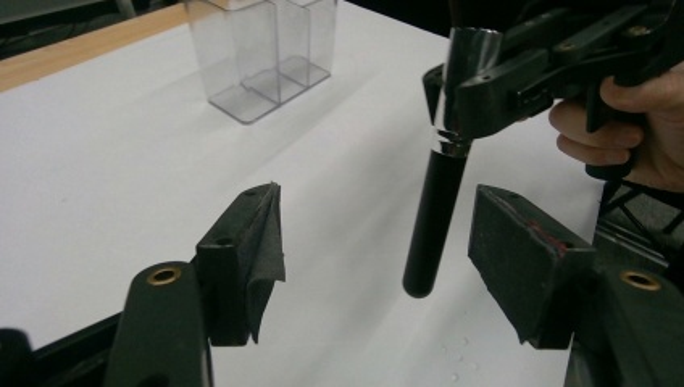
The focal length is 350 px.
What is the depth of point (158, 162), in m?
0.282
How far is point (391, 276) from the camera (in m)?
0.234
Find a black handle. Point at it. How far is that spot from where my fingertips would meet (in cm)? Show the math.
Where the fingertips would meet: pixel (372, 217), depth ≈ 11.4 cm
Black handle: pixel (446, 166), depth ≈ 15.1 cm
Ahead = object depth - fingertip depth = 15.1 - 11.4 = 3.7 cm
Right of the fingertips ≈ 3.5 cm
Down from the fingertips ≈ -1.9 cm
Straight-line distance = √(ahead² + right² + down²) = √(3.7² + 3.5² + (-1.9)²) = 5.4 cm
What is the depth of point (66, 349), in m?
0.061
